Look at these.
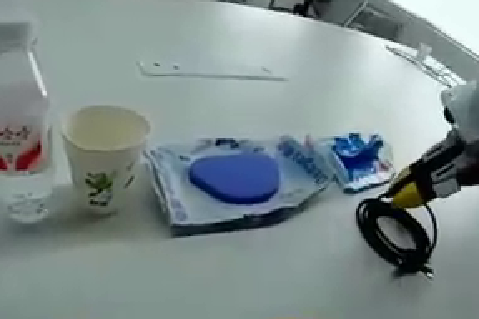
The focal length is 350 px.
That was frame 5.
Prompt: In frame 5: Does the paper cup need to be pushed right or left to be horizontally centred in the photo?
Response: right

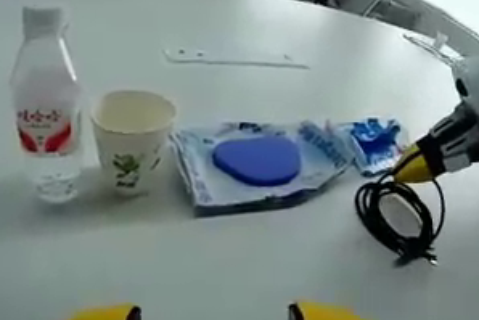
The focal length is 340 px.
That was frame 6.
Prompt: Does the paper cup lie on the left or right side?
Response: left

